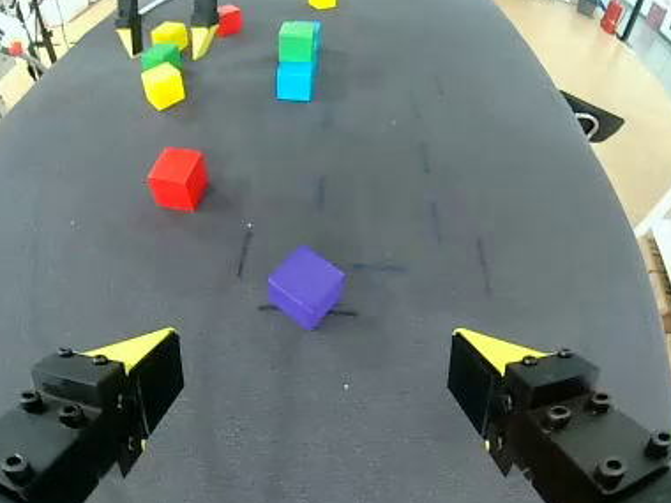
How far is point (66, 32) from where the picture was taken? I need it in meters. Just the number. 1.971
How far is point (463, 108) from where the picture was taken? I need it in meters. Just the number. 0.332
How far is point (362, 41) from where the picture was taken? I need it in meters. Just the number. 0.395
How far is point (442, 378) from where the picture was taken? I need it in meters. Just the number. 0.197
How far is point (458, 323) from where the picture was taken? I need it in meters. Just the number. 0.216
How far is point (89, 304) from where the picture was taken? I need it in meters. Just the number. 0.202
